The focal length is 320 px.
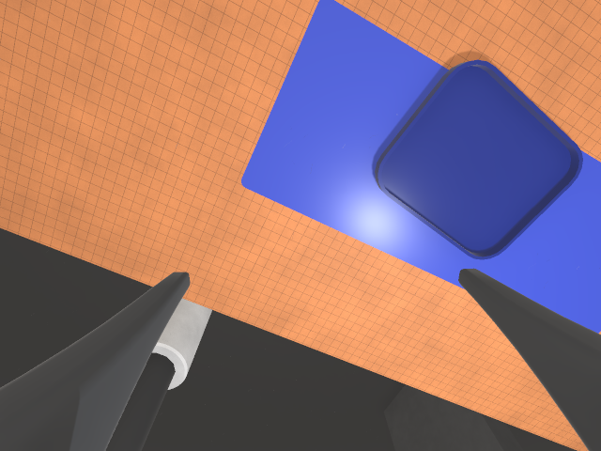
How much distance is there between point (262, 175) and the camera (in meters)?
0.373

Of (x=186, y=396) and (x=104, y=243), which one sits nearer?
(x=104, y=243)

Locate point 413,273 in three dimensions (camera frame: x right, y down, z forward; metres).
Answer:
(0.152, 0.065, 0.425)

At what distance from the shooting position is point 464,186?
0.380m

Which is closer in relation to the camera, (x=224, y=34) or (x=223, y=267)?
(x=224, y=34)

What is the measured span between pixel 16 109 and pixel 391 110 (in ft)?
1.333

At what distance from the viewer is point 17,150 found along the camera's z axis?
357 millimetres

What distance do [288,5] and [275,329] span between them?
15.43 inches

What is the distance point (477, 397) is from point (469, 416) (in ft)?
2.987

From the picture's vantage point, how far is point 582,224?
15.92 inches

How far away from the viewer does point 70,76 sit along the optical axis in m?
0.332

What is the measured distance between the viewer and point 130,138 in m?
0.355

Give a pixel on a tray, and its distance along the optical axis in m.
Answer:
(478,161), 0.369 m

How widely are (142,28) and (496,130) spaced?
39.2cm

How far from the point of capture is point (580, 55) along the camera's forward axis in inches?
13.20

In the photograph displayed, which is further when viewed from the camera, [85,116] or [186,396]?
[186,396]

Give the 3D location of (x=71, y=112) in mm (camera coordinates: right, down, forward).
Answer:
(-248, -123, 344)

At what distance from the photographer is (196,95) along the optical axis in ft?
1.118
